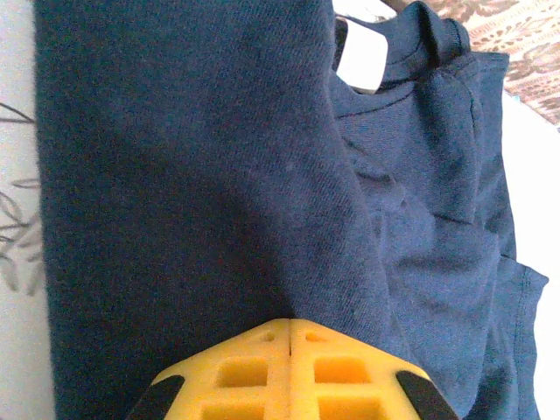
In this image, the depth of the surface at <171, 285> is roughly 81mm.
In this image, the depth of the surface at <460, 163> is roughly 175mm.
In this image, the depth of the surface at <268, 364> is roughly 69mm.
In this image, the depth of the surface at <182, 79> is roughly 84mm.
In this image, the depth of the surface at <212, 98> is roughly 87mm.
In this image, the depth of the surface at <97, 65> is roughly 73mm.
